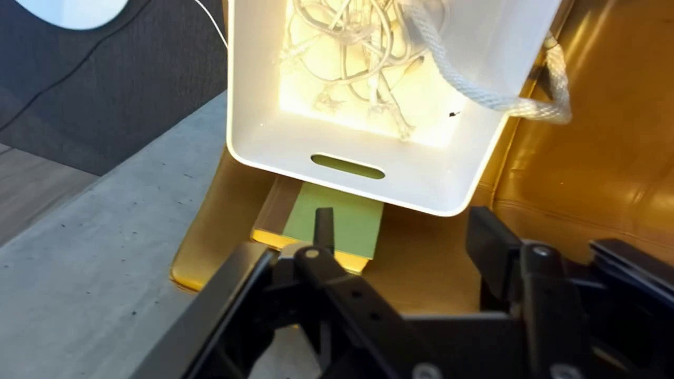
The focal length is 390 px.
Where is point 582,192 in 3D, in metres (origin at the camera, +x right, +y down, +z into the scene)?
(0.362, 0.005, 0.570)

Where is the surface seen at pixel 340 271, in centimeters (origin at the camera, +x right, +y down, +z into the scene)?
(0.1, 2.4, 11.1)

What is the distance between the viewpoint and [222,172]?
0.573 m

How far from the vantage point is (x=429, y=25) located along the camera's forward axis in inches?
18.30

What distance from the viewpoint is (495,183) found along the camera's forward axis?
0.580 meters

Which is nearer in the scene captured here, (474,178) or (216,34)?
(474,178)

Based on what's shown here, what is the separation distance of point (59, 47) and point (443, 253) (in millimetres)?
1636

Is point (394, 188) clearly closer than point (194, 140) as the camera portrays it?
Yes

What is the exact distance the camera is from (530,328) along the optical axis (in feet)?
0.270

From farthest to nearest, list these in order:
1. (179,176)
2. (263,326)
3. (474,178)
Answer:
1. (179,176)
2. (474,178)
3. (263,326)

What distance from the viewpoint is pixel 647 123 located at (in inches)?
20.14

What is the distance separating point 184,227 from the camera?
701 mm

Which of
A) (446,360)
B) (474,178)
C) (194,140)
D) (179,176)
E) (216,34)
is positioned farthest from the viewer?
(216,34)

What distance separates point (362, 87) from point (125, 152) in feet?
4.686

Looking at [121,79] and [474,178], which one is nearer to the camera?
[474,178]

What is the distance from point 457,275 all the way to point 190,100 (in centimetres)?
129.6

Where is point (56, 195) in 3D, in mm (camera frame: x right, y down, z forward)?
(-1142, 22, 1576)

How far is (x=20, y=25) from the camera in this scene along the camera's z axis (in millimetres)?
1435

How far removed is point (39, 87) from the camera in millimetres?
1552

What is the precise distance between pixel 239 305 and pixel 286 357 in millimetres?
488

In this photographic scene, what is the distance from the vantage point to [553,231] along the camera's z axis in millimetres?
569

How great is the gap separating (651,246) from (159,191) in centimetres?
84.4

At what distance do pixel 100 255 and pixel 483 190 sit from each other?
605mm
